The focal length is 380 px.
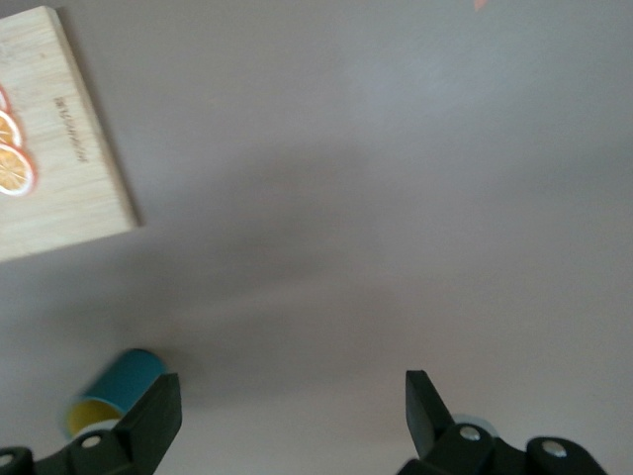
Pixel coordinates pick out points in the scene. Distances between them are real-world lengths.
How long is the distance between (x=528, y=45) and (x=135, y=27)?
38.7cm

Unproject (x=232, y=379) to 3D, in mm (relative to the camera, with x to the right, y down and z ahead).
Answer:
(-112, 183, 498)

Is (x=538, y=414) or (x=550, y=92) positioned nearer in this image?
(x=550, y=92)

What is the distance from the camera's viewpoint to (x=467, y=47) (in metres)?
0.366

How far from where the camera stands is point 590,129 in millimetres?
378

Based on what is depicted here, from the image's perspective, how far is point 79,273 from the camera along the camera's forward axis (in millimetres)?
470

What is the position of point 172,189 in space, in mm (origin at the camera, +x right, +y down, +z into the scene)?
(-165, -56, 430)

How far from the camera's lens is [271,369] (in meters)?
0.489

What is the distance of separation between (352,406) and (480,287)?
8.78 inches

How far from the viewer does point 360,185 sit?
0.412m

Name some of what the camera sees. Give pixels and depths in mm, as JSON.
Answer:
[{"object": "cup", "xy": [130, 376], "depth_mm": 450}]

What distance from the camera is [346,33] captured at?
37.1cm

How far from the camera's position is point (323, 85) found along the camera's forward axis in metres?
0.386

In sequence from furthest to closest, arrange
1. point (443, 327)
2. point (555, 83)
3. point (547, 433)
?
point (547, 433) > point (443, 327) > point (555, 83)

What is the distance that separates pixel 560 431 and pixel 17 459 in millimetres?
577

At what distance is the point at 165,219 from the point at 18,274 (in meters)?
0.216

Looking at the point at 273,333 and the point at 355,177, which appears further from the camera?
the point at 273,333

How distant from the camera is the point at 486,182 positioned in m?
0.401
